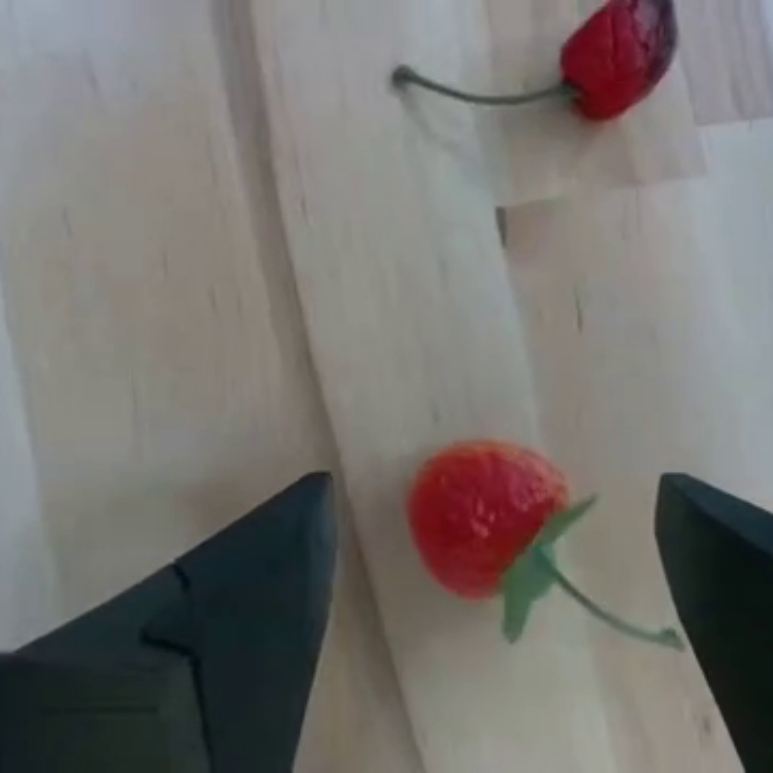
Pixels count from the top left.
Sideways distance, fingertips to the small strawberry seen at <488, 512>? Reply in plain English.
Maybe 4 millimetres left.
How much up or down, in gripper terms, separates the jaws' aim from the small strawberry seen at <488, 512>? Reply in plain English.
You need 5 millimetres down.
